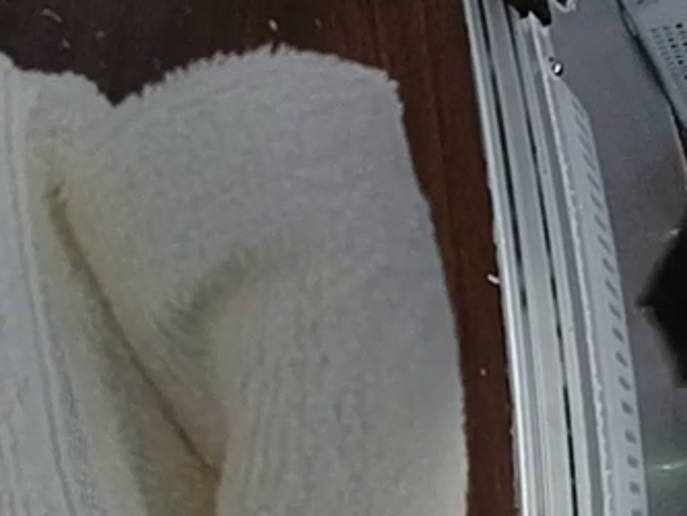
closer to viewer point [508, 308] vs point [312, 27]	point [312, 27]
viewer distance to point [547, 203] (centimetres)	27
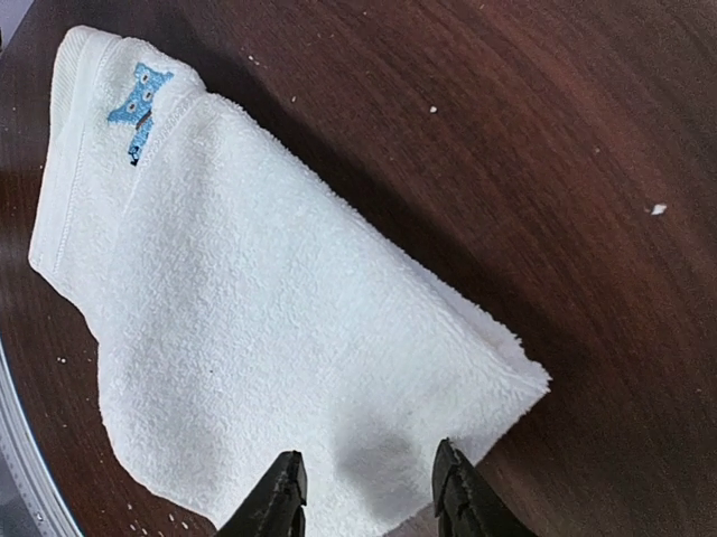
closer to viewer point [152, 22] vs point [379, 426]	point [379, 426]
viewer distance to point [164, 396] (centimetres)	11
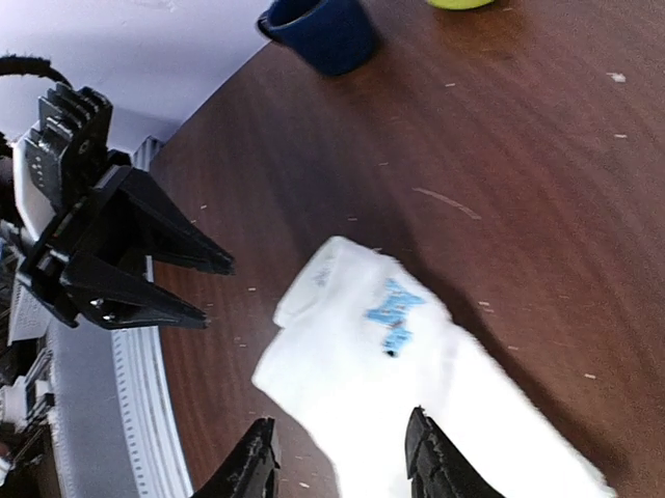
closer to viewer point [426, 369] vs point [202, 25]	point [426, 369]
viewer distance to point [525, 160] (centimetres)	22
